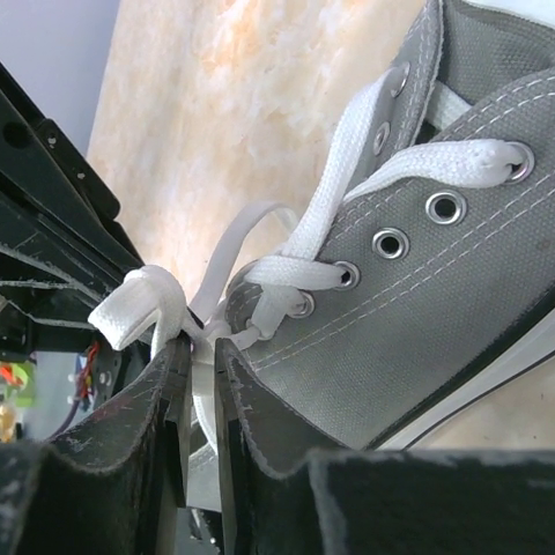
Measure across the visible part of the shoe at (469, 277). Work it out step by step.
Actual size ≈ 7.9 cm
Edge pixels: (336, 132), (544, 360)
Size in the image = √((544 - 336)² + (360 - 132)²) = 309 px
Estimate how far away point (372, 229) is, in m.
0.132
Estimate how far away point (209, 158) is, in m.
0.340
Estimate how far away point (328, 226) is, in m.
0.133
